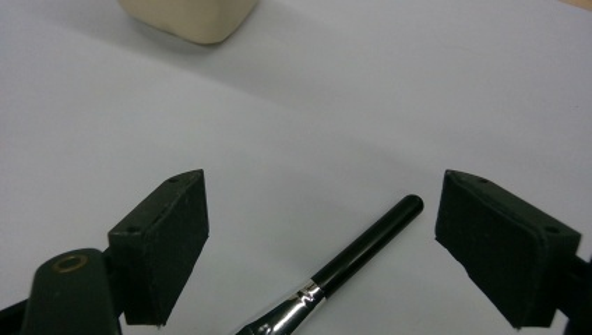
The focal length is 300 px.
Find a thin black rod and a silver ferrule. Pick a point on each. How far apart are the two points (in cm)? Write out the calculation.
Thin black rod: at (342, 268), depth ~ 14.1 cm
Silver ferrule: at (312, 296), depth ~ 13.4 cm
Gap across the image ~ 1.8 cm
Depth gap = 14.1 - 13.4 = 0.7 cm
Straight-line distance = sqrt(gap across the image**2 + depth gap**2) = sqrt(1.8**2 + 0.7**2) = 1.9 cm
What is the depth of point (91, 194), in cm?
14.8
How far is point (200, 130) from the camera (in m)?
0.17
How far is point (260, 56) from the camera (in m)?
0.20
